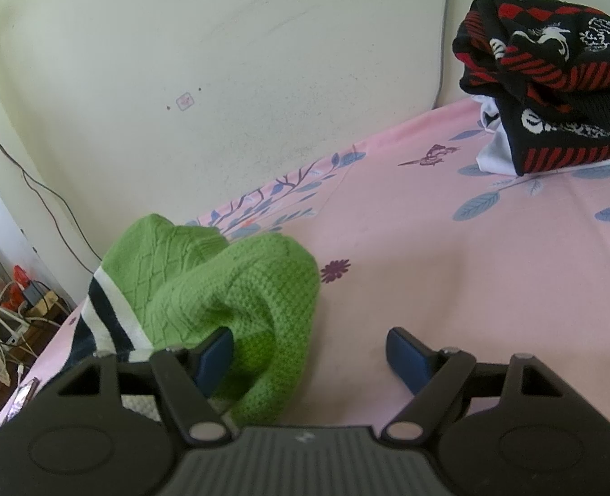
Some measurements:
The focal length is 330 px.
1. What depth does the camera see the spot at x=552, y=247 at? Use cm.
The spot at x=552, y=247 sits about 13.8 centimeters away.
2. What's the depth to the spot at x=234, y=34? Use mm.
That's 402 millimeters.
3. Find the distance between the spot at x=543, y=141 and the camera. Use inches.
Looks like 6.8 inches.
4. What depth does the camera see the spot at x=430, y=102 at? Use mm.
The spot at x=430, y=102 sits about 389 millimeters away.
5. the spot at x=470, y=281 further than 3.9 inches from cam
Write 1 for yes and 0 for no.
1
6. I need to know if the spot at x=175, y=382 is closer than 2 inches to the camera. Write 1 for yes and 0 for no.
0
